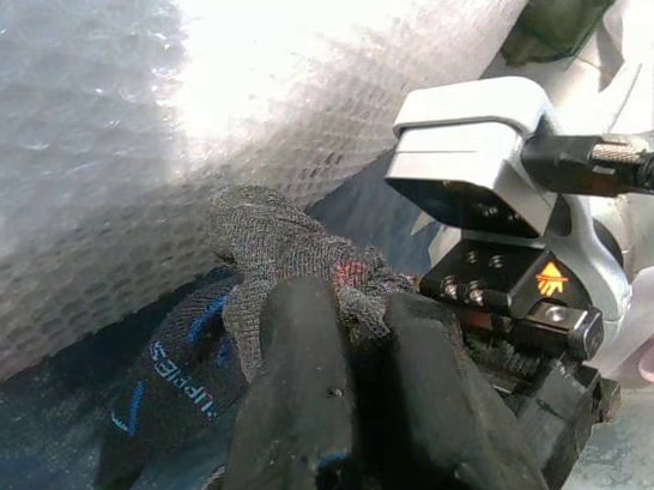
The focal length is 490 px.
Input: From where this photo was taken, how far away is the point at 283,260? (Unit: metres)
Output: 0.114m
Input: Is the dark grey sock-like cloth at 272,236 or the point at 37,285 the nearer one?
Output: the dark grey sock-like cloth at 272,236
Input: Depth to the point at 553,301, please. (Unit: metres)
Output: 0.149m
